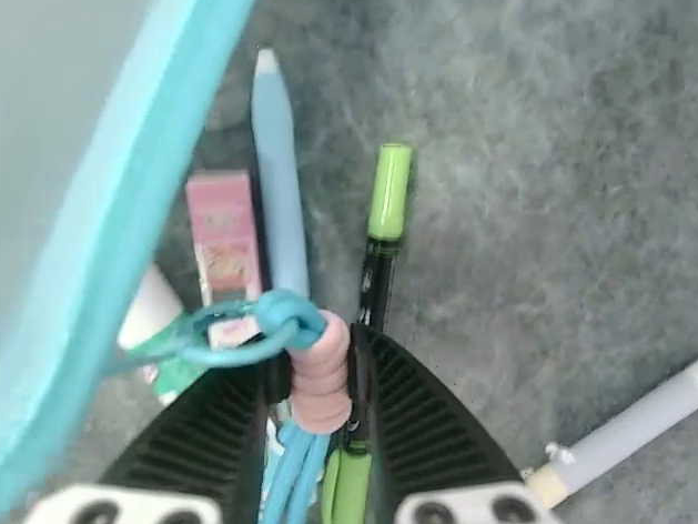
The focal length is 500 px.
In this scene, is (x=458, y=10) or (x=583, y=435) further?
(x=583, y=435)

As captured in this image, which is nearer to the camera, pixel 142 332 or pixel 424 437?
pixel 424 437

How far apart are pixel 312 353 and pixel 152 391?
0.256ft

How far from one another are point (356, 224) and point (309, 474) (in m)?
0.081

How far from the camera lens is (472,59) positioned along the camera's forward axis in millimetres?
150

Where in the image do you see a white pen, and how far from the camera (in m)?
(636, 433), 0.179 m

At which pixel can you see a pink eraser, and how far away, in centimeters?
[224,233], 14.6 centimeters

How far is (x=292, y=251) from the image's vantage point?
0.513ft

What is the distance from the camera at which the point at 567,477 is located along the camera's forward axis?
0.183 m

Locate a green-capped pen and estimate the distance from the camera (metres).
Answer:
(386, 205), 0.152 metres

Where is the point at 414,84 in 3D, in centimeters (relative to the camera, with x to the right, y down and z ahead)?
(2.0, -5.3, 15.1)

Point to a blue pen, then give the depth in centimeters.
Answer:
[277, 183], 15.1 centimeters

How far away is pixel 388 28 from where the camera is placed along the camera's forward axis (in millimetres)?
146

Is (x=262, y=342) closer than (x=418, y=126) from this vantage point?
Yes

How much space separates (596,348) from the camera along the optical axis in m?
0.178

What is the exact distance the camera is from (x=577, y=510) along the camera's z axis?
0.641ft

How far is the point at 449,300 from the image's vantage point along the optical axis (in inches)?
6.64

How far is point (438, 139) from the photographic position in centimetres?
15.5

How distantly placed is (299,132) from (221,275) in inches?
1.92

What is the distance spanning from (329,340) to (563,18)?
4.73 inches

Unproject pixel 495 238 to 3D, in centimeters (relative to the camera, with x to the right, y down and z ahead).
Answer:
(4.8, -0.8, 16.5)
